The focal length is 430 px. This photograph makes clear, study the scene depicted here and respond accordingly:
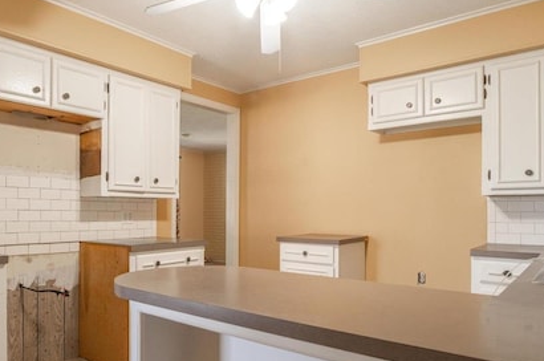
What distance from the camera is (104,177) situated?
122 inches

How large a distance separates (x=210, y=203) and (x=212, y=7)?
6005mm

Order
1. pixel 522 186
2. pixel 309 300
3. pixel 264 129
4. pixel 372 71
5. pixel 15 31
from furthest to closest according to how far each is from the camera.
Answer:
pixel 264 129
pixel 372 71
pixel 522 186
pixel 15 31
pixel 309 300

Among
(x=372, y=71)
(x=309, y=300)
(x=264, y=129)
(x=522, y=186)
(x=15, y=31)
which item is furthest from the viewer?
(x=264, y=129)

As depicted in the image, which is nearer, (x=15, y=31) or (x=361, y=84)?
(x=15, y=31)

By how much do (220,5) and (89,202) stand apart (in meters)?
1.79

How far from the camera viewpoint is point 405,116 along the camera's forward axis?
11.4 feet

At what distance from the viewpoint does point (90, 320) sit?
10.2 feet

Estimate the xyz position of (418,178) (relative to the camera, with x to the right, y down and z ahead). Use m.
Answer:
(1.20, 0.00, 3.73)

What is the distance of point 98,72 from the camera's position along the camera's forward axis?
10.1 feet

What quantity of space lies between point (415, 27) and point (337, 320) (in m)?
2.99

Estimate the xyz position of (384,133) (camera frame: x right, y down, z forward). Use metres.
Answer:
(0.96, -0.40, 3.91)

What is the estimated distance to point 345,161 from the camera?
4.12m

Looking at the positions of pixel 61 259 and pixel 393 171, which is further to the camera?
pixel 393 171

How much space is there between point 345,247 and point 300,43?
66.7 inches

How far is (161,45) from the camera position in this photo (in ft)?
11.5

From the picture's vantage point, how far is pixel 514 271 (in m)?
2.69

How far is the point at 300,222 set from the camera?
4.36 m

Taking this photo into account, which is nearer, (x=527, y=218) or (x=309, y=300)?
(x=309, y=300)

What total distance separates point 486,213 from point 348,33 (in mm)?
1702

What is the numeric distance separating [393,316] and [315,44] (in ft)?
9.96

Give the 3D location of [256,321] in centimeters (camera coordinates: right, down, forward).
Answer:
(-3, 31, 93)

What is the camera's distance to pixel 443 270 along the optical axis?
11.7ft
